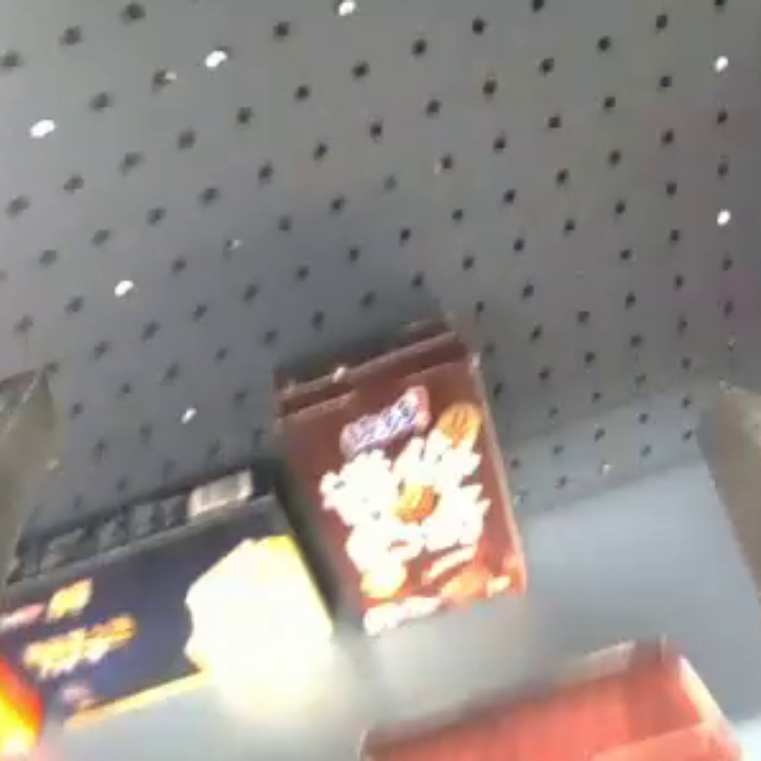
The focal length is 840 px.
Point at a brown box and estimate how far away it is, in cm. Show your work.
Position in the image: (386, 417)
Edges: (310, 502), (497, 449)
Span in pixels = sqrt((497 - 310)^2 + (502 - 449)^2) = 194 px
Physical span ≈ 9.1 cm
Distance = focal length * physical span / span in pixels = 840 * 9.1 / 194 = 39.4 cm
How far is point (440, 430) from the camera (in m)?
0.382
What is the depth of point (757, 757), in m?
0.346
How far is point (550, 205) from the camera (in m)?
0.381
